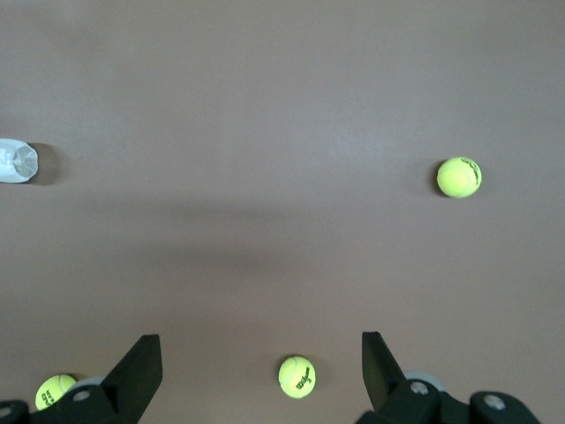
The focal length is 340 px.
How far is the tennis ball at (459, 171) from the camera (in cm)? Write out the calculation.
Actual size ≈ 6.5 cm
Edge pixels: (459, 157), (459, 197)
Size in the image = 197 - 157 = 40 px
Distance from the camera = focal length × actual size / size in the image = 340 × 6.5 / 40 = 55.2 cm
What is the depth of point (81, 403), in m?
0.099
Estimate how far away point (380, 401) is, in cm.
12.2
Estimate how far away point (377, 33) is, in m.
0.572
